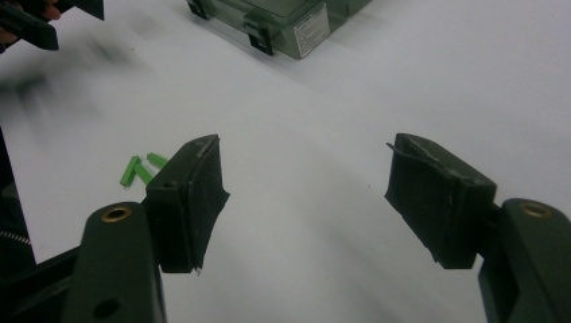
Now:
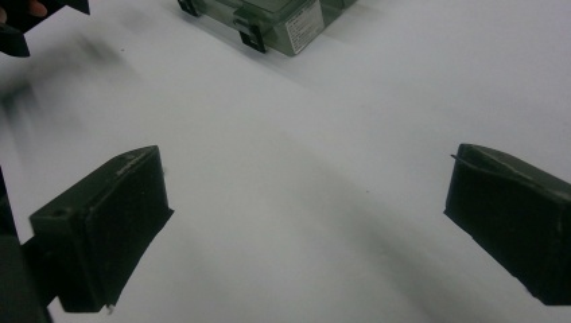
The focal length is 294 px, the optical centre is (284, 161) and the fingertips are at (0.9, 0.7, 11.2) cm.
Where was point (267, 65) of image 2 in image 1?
[274, 67]
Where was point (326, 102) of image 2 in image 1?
[330, 103]
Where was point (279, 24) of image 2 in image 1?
[287, 28]
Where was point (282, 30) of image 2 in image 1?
[290, 34]
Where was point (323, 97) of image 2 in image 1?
[328, 98]
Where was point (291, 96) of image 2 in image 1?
[297, 96]
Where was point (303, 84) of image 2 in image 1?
[309, 85]
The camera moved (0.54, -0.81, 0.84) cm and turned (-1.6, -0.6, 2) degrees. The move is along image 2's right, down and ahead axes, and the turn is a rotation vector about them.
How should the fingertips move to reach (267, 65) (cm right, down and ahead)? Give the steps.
Match in image 1: (274, 67)
Lens distortion: small
With the camera's turn undone = (274, 67) rotated by (1.6, 0.6, -2) degrees = (274, 58)
Disparity in x = 274 - 267 = 7 px, too small to triangulate
Depth: about 23.9 cm
Right of the camera = (x - centre x) * depth / focal length = (267 - 284) * 23.9 / 294 = -1.4 cm
Down from the camera = (y - centre y) * depth / focal length = (65 - 161) * 23.9 / 294 = -7.8 cm
From the fingertips = (right, down, depth) - fingertips = (-1.4, -7.8, 23.9) - (0.9, 0.7, 11.2) = (-2.3, -8.5, 12.7) cm
Between the fingers? no
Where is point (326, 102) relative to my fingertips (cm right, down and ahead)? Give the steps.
Match in image 1: (330, 103)
Lens distortion: small
With the camera's turn undone = (330, 103) rotated by (1.6, 0.6, -2) degrees = (331, 93)
Disparity in y = 93 - 102 = -9 px, too small to triangulate
Depth: about 20.0 cm
Right of the camera = (x - centre x) * depth / focal length = (326 - 284) * 20.0 / 294 = 2.9 cm
Down from the camera = (y - centre y) * depth / focal length = (102 - 161) * 20.0 / 294 = -4.0 cm
From the fingertips = (right, down, depth) - fingertips = (2.9, -4.0, 20.0) - (0.9, 0.7, 11.2) = (2.0, -4.7, 8.8) cm
Between the fingers? no
